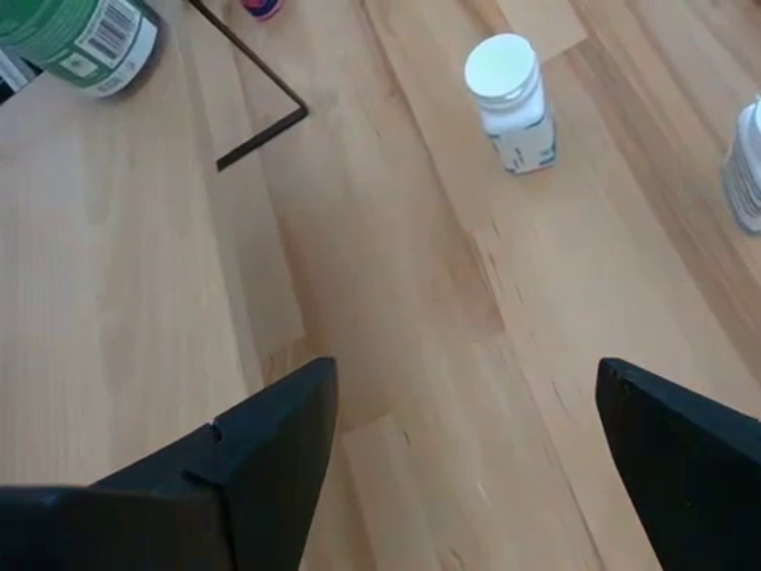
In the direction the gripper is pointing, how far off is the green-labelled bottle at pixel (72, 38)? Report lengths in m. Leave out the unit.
0.193
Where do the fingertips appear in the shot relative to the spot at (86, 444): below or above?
Above
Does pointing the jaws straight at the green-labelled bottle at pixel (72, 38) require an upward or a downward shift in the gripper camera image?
up
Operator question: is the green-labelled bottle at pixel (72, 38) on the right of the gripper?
No
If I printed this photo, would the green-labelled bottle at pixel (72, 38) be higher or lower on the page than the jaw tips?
Higher
